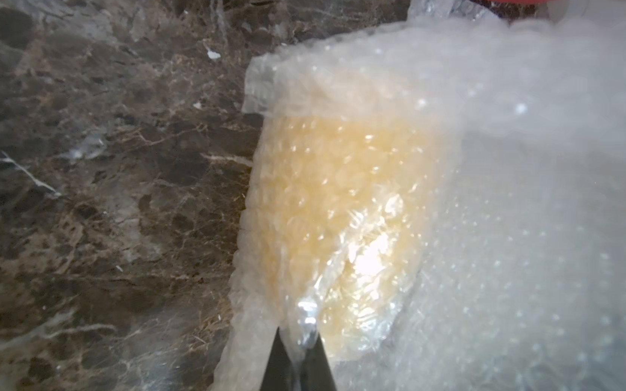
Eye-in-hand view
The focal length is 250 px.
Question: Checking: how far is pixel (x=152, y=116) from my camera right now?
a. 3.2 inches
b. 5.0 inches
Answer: b

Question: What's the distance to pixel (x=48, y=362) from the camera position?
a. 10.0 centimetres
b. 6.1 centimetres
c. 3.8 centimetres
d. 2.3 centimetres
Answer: a

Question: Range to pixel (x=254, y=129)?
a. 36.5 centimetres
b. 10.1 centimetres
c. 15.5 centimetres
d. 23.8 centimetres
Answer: c

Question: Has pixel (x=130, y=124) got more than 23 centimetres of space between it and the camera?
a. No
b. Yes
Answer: a

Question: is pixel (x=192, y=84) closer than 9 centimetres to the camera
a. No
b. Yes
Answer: a

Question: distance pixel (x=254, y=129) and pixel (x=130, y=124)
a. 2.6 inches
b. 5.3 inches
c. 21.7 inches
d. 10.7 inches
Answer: a

